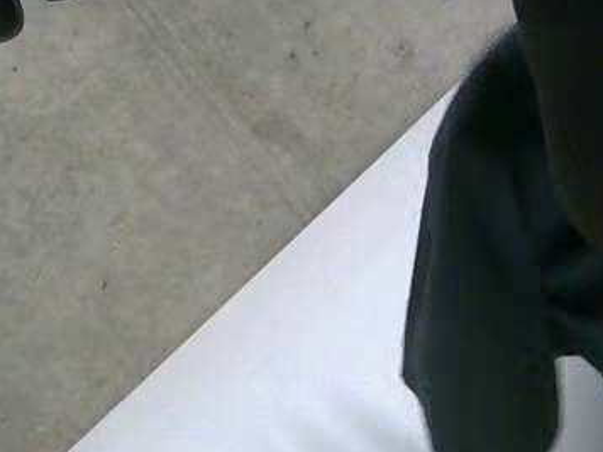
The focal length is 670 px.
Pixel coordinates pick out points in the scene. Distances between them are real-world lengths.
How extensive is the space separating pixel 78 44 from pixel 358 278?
0.35 meters

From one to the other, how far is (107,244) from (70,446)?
0.665 ft

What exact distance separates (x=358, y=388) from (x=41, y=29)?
44.5 cm

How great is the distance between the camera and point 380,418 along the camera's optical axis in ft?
1.30

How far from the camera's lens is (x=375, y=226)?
0.61 meters

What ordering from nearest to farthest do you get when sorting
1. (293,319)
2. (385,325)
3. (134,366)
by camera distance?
(385,325), (293,319), (134,366)

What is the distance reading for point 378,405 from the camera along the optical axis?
1.339ft

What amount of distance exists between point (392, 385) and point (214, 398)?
18.9 cm

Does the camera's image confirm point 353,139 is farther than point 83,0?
Yes

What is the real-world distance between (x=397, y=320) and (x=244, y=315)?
21.9 cm

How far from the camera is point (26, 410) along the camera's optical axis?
64.3cm

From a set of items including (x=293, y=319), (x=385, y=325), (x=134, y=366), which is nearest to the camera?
(x=385, y=325)

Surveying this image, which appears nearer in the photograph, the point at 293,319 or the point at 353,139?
the point at 293,319

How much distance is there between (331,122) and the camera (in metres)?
0.74

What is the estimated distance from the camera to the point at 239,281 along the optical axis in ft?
2.34

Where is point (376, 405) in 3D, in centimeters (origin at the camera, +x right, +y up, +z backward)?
(4.3, -10.5, -40.8)

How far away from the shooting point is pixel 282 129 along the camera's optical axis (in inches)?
28.25

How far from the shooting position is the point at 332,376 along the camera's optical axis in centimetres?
46.3

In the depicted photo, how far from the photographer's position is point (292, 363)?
20.22 inches

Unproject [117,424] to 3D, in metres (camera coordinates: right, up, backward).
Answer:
(-0.175, -0.188, -0.637)

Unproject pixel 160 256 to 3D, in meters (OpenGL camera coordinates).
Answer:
(-0.146, -0.031, -0.679)

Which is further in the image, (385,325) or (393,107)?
(393,107)

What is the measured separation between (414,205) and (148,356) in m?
0.31
